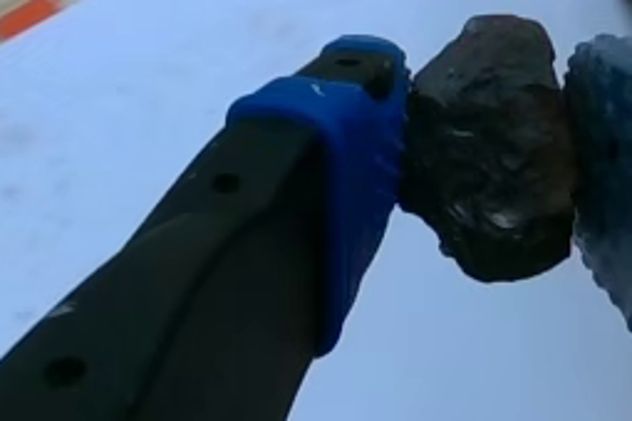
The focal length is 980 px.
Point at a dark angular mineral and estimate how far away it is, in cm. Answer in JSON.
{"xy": [489, 159], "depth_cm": 12.7}
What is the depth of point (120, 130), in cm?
28.1
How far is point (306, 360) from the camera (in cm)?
12.0
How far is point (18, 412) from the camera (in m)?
0.072
